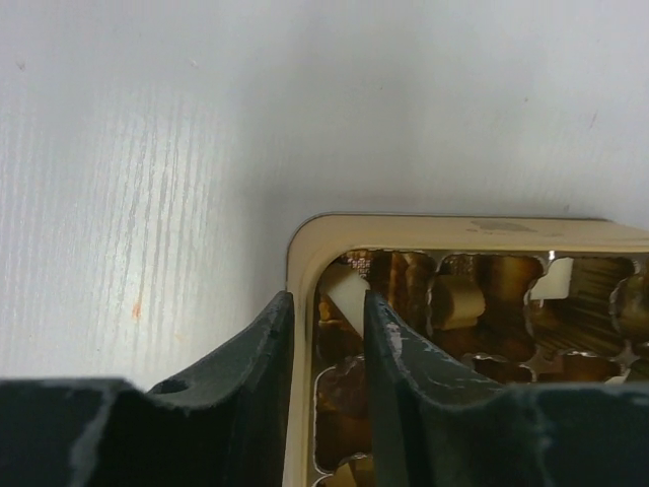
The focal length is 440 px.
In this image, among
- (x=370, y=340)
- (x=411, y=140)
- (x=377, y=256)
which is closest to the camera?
(x=370, y=340)

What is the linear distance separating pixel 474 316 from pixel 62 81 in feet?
0.609

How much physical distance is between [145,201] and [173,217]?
1.3cm

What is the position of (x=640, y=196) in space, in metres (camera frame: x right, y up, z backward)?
(0.164, 0.024, -0.222)

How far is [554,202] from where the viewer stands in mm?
213

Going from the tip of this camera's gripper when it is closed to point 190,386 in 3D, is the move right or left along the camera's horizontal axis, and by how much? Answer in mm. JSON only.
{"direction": "left", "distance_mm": 24}

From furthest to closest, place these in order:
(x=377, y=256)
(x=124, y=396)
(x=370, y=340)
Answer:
1. (x=377, y=256)
2. (x=370, y=340)
3. (x=124, y=396)

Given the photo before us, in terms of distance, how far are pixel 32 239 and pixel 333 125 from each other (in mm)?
129

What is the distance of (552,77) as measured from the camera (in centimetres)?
19.9

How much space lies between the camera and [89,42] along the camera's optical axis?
16.4 centimetres

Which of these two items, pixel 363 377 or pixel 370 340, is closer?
pixel 370 340

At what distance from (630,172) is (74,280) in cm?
26.6

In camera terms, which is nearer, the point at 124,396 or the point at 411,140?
the point at 124,396

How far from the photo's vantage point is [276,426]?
0.091 meters

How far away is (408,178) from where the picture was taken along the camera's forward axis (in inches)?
7.75

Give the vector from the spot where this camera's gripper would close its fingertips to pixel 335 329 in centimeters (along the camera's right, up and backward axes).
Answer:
(0.3, -1.4, -2.2)

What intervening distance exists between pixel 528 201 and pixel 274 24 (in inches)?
5.56

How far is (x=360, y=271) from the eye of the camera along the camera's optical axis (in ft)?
0.573

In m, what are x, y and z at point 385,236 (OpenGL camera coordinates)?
(0.021, 0.002, -0.148)

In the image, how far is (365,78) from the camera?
0.184 metres

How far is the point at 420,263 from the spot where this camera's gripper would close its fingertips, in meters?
0.046

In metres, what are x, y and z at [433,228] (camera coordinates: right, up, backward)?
(0.042, 0.006, -0.170)

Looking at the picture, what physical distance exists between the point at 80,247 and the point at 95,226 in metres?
0.010

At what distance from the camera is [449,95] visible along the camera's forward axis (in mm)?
192

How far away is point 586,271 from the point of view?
191 mm

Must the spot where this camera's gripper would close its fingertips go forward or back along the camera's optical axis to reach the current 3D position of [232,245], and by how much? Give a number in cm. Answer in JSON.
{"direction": "forward", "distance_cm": 4.0}

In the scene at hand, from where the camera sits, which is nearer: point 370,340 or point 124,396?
point 124,396
